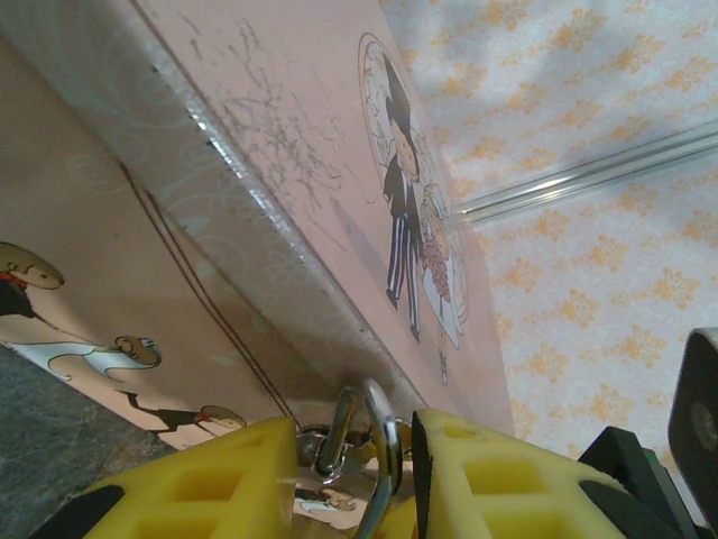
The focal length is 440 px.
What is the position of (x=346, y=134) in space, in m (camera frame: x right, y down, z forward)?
(-0.002, -0.033, 0.106)

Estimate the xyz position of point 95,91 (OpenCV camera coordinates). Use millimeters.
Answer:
(-33, -23, 56)

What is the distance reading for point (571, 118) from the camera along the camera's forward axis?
59.1cm

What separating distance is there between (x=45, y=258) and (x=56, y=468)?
0.060 meters

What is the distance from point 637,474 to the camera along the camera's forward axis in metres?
0.128

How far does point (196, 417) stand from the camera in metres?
0.118

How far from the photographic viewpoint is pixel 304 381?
9.7 cm

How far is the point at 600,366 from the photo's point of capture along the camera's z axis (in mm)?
619

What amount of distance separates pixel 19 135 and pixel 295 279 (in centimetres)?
4.5

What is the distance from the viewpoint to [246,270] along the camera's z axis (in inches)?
2.97

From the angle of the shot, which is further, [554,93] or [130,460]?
[554,93]

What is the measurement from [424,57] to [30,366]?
471mm

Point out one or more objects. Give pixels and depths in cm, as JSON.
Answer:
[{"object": "tin", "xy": [303, 146], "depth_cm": 8.2}, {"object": "shackle", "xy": [389, 445], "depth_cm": 8.4}]

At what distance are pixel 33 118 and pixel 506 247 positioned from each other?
73.6 centimetres

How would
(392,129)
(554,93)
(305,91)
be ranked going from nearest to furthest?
(305,91)
(392,129)
(554,93)

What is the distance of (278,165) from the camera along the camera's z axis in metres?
0.072

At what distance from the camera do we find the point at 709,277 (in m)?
0.595

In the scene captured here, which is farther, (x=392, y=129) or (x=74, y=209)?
(x=392, y=129)
